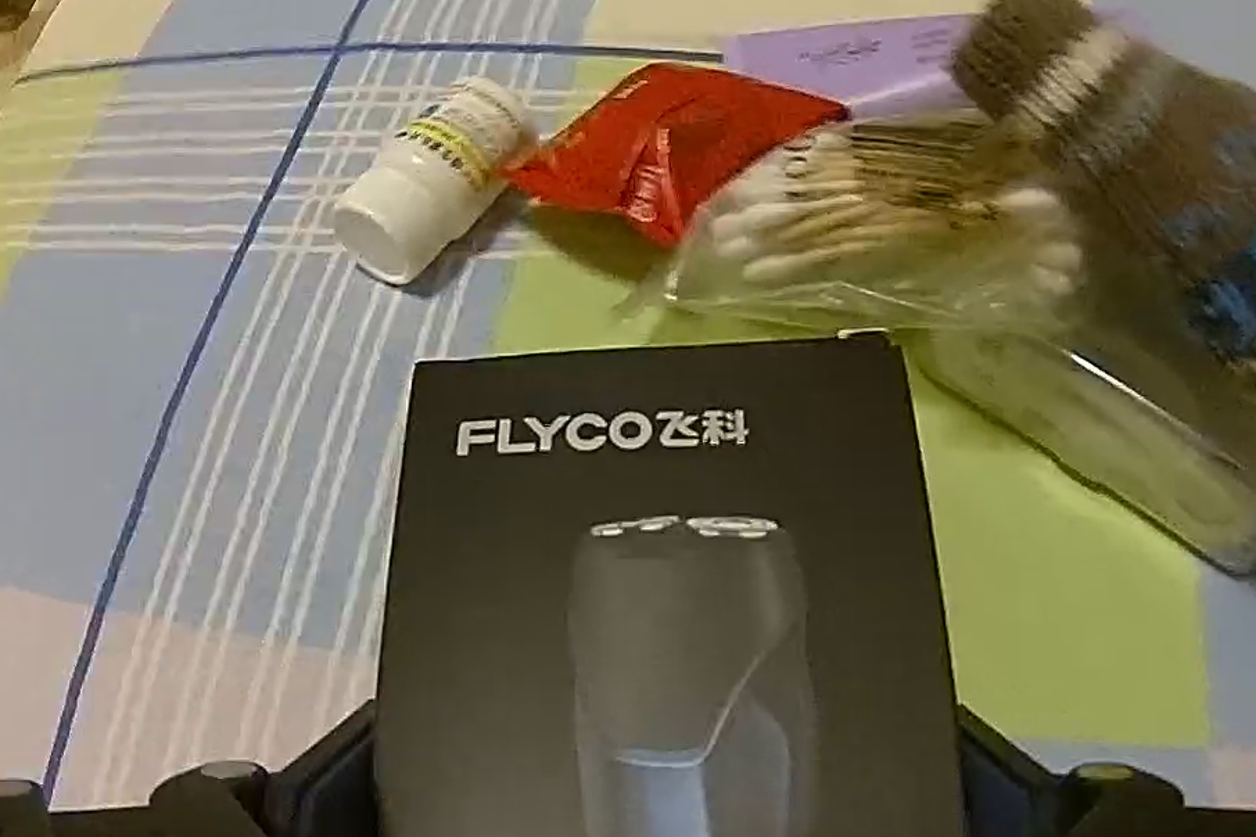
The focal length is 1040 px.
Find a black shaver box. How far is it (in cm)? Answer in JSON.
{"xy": [667, 701], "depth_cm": 13.0}
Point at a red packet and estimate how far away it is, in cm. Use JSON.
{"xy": [667, 132], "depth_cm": 20.6}
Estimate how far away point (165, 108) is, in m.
0.265
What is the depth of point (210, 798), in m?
0.092
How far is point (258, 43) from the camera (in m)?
0.276
